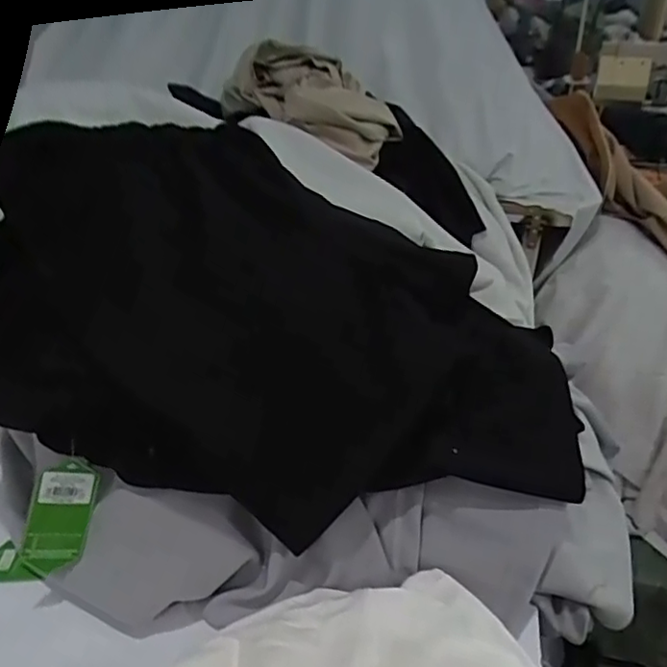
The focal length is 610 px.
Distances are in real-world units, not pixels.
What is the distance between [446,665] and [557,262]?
1130mm

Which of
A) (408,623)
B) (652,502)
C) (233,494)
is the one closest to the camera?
(408,623)

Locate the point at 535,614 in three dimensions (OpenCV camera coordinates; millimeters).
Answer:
(174, 241, 525)

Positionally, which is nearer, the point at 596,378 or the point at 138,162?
the point at 138,162

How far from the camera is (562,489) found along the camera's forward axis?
539mm

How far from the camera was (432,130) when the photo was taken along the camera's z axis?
4.531ft

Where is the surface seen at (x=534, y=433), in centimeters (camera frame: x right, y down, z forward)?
(18.9, 9.4, 57.6)

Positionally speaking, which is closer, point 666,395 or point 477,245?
point 477,245

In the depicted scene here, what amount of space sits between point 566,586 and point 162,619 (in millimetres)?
345

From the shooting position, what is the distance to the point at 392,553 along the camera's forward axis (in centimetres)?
53.8

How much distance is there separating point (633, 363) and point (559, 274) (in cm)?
25.5

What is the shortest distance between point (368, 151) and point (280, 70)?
21.9cm

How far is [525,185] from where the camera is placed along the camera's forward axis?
138.2cm

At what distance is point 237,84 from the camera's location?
3.569 feet

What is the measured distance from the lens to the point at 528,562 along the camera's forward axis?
536 mm

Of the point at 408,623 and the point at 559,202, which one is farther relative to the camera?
the point at 559,202

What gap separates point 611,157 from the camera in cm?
150.2

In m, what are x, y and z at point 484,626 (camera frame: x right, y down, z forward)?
(0.117, 0.225, 0.471)

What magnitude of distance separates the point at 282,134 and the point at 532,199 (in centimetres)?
63.4

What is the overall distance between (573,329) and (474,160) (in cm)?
43.2

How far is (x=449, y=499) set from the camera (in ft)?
1.79

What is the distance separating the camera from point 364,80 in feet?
5.24

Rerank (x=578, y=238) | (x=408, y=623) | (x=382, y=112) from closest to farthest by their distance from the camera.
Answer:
1. (x=408, y=623)
2. (x=382, y=112)
3. (x=578, y=238)
